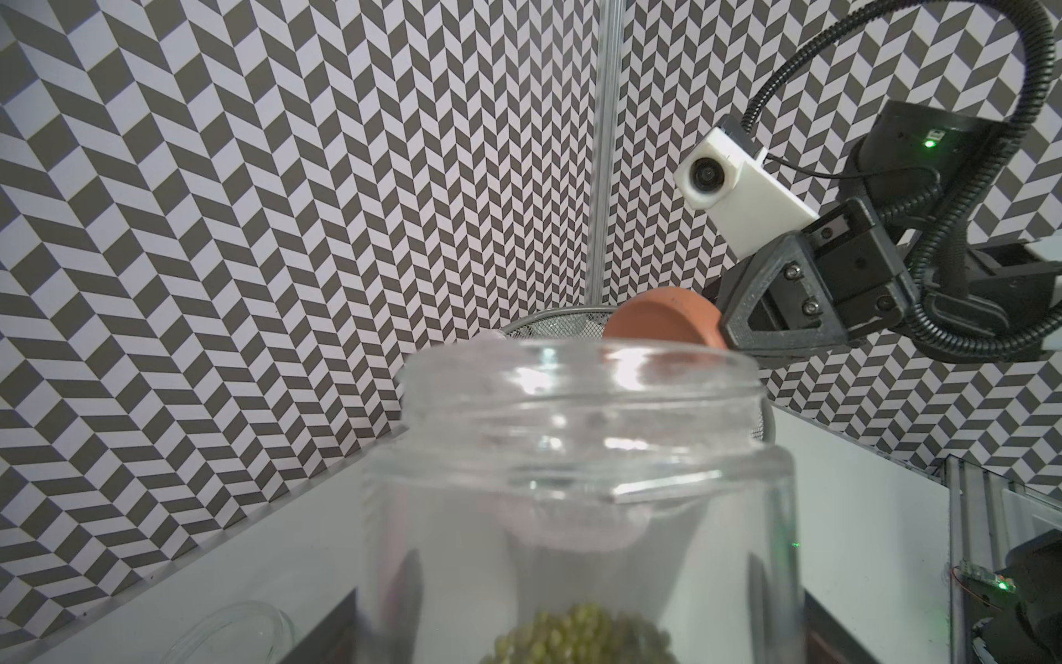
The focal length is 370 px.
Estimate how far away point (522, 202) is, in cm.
61.1
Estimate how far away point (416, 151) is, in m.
0.456
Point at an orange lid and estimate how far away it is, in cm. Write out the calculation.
Pixel: (665, 314)
Endpoints: (616, 310), (719, 319)
Span in the image = √((719 − 616)² + (319 − 310)²) = 103 px
Physical span ≈ 5.4 cm
Distance from the camera = focal length × physical span ÷ span in the image = 370 × 5.4 ÷ 103 = 19.4 cm
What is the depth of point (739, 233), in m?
0.233
